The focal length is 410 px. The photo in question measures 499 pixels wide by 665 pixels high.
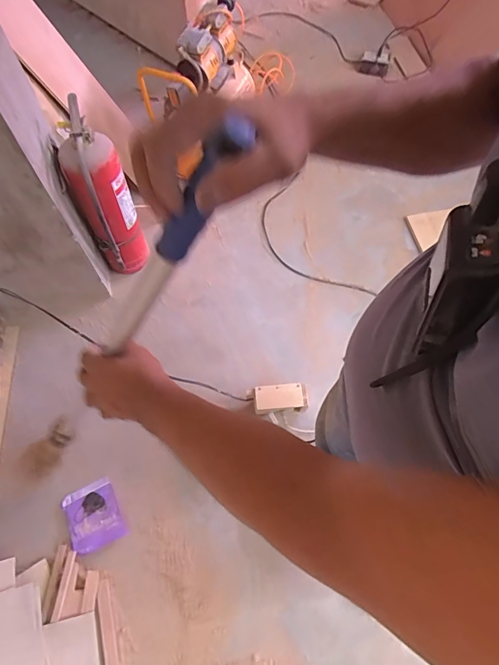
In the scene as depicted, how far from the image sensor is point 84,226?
1237mm

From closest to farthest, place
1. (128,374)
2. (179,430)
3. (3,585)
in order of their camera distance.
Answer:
1. (179,430)
2. (128,374)
3. (3,585)

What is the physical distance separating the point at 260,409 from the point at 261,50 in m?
2.262

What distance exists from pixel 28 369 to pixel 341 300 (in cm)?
109.2

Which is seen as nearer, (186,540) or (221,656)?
(221,656)

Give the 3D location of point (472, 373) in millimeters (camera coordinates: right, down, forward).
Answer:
(112, 21, 208)

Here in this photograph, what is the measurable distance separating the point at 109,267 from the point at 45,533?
87.3 centimetres

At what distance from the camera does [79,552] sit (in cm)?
115.9

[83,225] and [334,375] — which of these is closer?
[83,225]

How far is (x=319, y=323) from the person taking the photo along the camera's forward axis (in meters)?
1.454

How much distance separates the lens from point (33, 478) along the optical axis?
4.211 feet

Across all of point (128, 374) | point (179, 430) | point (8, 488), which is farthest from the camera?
point (8, 488)

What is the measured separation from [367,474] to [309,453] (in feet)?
0.258

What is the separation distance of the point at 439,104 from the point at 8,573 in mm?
1378

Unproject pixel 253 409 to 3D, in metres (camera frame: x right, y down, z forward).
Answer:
(0.011, 0.244, 1.308)

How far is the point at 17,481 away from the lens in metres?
1.262

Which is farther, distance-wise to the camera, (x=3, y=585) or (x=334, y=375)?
(x=334, y=375)

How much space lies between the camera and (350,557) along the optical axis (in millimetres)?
206

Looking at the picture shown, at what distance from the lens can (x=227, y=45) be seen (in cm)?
152.1

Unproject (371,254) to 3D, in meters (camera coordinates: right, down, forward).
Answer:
(0.500, -0.321, 1.674)

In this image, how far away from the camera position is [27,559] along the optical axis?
1.197 meters

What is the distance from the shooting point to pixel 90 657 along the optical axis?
1068 millimetres

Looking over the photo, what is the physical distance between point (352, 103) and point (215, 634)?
1.281 metres
